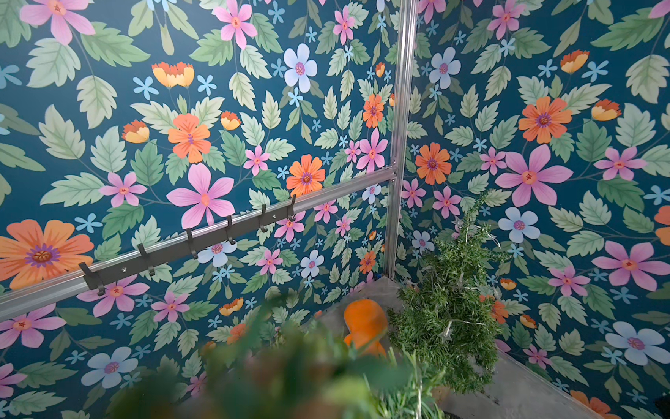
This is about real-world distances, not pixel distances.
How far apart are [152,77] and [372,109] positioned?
1.704ft

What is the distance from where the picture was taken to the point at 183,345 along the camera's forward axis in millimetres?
596

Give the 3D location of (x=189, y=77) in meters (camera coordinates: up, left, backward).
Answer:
(0.217, 0.255, -0.446)

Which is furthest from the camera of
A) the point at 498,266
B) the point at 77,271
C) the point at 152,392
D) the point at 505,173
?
the point at 498,266

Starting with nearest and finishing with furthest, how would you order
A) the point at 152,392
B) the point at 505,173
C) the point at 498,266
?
the point at 152,392
the point at 505,173
the point at 498,266

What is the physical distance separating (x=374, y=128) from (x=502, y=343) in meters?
0.720

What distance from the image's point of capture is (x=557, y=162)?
0.546 meters

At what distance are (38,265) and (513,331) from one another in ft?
3.504

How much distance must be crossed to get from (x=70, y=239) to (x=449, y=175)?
0.847 meters

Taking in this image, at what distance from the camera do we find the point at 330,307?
886mm

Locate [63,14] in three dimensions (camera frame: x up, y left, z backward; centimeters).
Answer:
(24.6, 36.3, -33.8)

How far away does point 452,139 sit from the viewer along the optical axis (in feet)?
2.308

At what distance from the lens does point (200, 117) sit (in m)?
0.474

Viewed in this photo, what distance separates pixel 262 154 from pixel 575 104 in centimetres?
63.8

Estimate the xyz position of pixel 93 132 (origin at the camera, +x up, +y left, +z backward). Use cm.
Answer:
(11.3, 37.6, -39.3)

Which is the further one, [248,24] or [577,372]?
[577,372]

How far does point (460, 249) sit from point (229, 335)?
59.6 cm

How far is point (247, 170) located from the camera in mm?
561

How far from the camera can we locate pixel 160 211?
19.05 inches

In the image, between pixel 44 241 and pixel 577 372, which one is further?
pixel 577 372

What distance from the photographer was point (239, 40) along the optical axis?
0.474m

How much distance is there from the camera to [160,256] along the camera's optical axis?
481mm

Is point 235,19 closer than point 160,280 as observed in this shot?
Yes
